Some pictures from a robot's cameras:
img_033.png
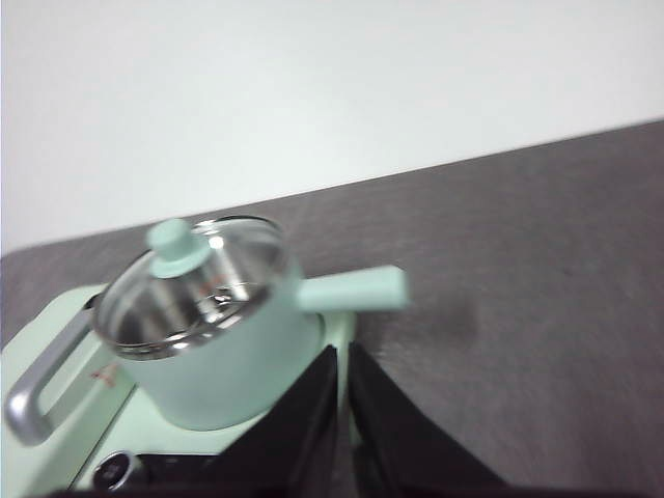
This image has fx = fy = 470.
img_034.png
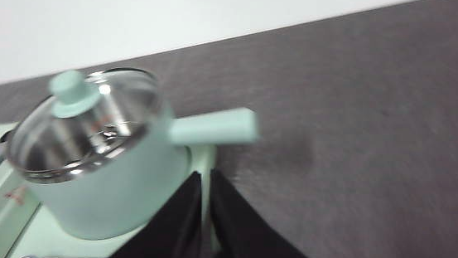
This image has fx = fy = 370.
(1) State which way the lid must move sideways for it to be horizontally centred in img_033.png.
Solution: right
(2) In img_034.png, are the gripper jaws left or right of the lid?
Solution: right
